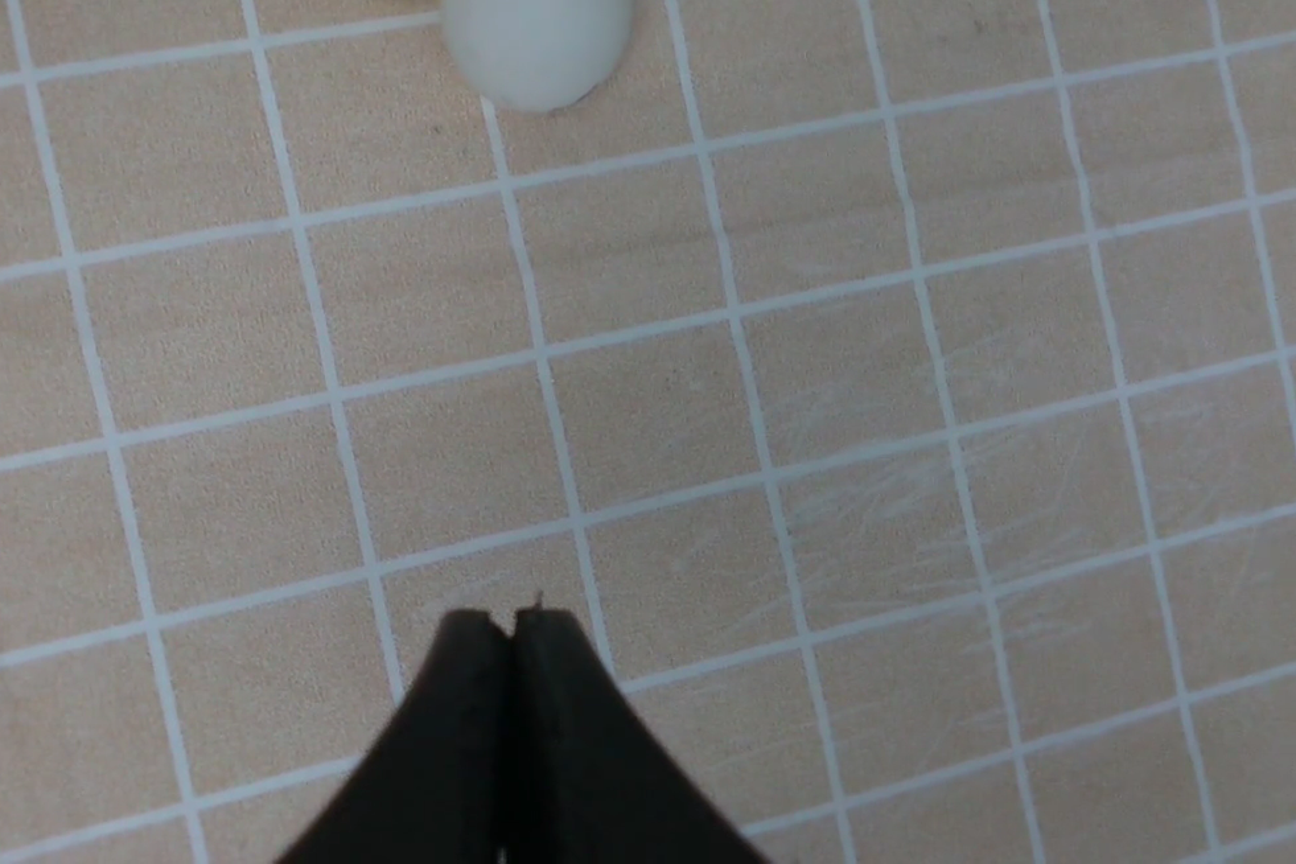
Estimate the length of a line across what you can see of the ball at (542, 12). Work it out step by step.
Real size ~ 3.9 cm
Edges: (441, 12), (632, 12)
Size in pixels = 632 - 441 = 191 px
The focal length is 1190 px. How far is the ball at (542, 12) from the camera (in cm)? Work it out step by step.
Depth = focal length * real size / size in pixels = 1190 * 3.9 / 191 = 24.3 cm
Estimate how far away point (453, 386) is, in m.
0.264
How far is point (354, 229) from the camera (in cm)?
26.0
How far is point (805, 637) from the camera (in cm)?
27.9
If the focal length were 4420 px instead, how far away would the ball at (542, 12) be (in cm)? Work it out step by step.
Depth = focal length * real size / size in pixels = 4420 * 3.9 / 191 = 90.3 cm
